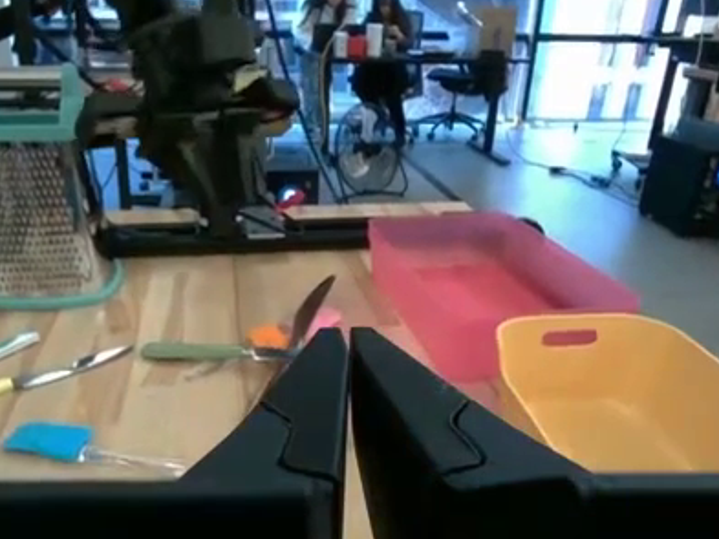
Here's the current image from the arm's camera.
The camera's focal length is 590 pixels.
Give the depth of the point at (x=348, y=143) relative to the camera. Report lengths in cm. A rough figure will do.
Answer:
The depth is 376 centimeters.
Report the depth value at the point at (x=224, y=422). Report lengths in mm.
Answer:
Depth: 459 millimeters.
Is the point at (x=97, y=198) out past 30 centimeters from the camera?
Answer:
yep
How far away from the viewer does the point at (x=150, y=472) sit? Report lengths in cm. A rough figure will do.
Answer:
I'd say 40 centimeters.
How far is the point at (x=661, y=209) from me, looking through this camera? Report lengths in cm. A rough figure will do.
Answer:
346 centimeters.
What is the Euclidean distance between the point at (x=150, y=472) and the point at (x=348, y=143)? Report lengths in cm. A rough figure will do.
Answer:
It comes to 348 centimeters.
